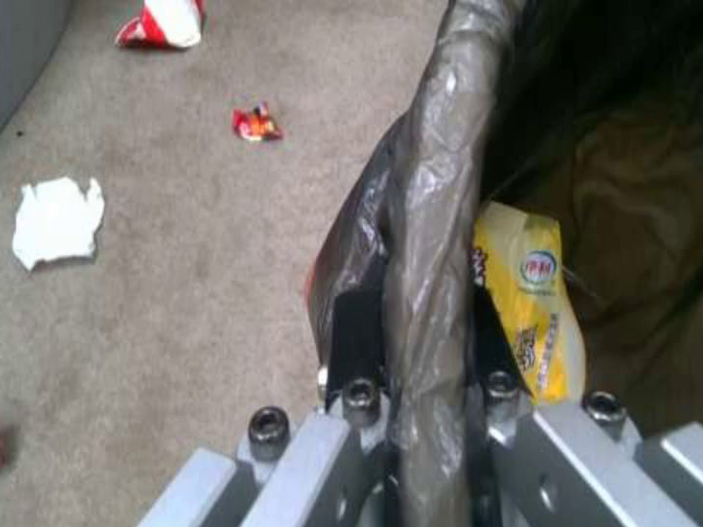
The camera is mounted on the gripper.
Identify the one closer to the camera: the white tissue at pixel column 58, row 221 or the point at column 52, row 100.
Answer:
Closer: the white tissue at pixel column 58, row 221
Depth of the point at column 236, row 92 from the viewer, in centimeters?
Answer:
76.3 cm from the camera.
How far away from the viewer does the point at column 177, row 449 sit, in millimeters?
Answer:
It's 457 mm away.
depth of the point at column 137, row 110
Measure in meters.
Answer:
Roughly 0.717 m.
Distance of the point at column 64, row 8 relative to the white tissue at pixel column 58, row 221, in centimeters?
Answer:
Roughly 37.3 cm in a straight line.
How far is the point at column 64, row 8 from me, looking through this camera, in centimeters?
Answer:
I'd say 79.2 cm.
